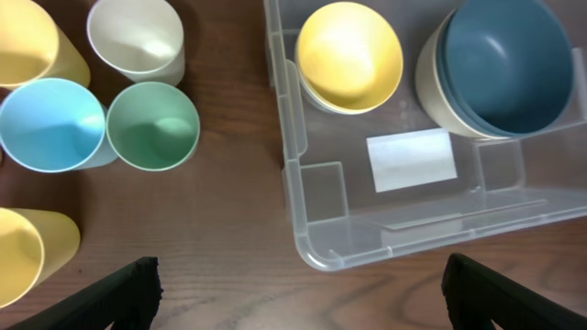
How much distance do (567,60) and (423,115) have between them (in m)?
0.16

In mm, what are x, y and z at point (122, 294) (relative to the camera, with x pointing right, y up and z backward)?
(-44, -33, -76)

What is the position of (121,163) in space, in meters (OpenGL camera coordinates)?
(-0.190, 0.002, -0.323)

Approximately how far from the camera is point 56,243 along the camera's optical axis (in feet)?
0.83

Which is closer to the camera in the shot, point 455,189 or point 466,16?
point 466,16

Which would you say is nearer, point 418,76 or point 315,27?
point 315,27

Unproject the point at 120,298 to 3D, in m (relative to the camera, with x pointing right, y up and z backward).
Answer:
(-0.044, -0.034, -0.075)

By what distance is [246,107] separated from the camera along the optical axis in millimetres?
359

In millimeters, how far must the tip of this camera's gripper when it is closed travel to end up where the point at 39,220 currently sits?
260

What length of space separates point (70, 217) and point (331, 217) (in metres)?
0.29

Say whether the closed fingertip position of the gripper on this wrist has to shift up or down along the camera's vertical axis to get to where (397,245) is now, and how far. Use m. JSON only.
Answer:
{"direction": "down", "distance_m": 0.032}

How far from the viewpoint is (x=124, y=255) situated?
31.6 centimetres

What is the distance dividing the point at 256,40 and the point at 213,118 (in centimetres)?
11.2

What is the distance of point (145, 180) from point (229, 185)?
9.2cm

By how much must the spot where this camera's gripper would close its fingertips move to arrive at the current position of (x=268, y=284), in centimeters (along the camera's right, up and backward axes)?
(-3.1, -10.5, -25.2)

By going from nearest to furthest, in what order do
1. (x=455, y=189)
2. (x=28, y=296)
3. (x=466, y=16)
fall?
(x=28, y=296) → (x=466, y=16) → (x=455, y=189)

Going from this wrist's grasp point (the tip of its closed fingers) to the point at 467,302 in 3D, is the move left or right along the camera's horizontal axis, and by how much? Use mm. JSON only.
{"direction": "right", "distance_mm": 43}

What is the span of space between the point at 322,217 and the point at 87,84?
11.92 inches

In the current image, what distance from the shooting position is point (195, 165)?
0.34 meters

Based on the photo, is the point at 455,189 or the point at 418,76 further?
the point at 455,189

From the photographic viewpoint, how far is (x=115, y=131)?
0.838 feet

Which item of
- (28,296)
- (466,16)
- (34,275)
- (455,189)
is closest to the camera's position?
(34,275)

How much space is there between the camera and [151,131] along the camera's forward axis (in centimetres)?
32.9

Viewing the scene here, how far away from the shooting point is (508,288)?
0.07 m

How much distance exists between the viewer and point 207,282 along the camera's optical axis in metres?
0.33

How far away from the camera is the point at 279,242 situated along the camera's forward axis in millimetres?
354

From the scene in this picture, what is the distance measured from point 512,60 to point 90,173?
0.52 m
